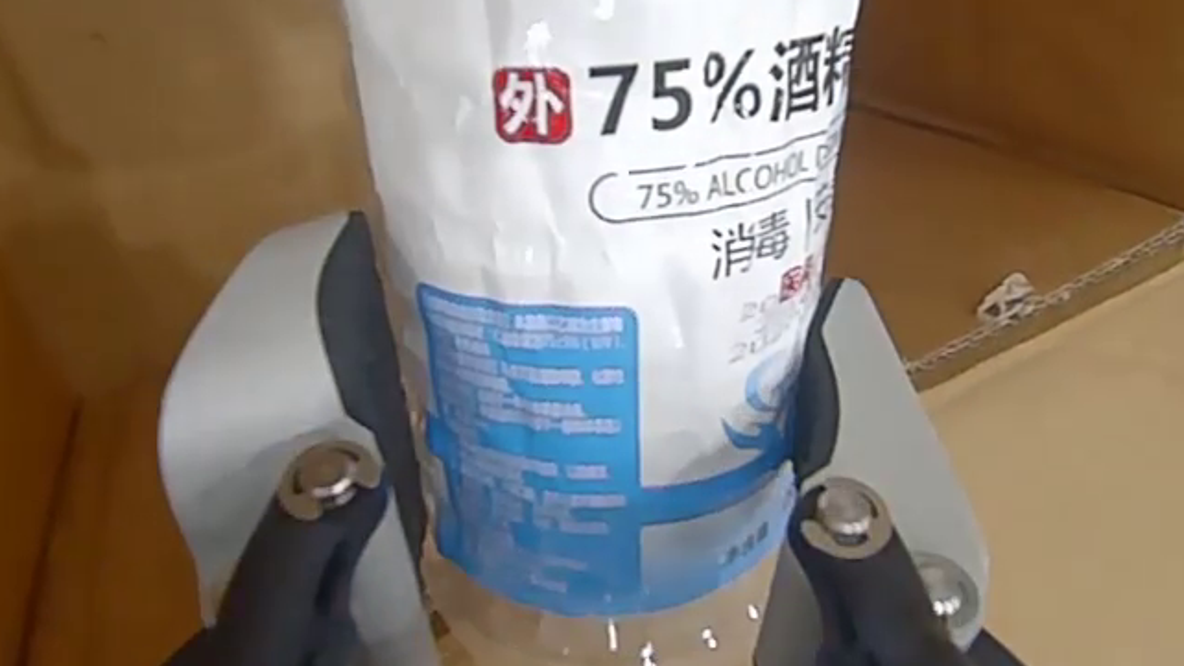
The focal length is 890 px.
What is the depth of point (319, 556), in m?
0.09
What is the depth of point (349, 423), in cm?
10.0
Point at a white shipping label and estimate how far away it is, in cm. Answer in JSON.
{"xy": [600, 47], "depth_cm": 8.3}
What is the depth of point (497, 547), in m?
0.12
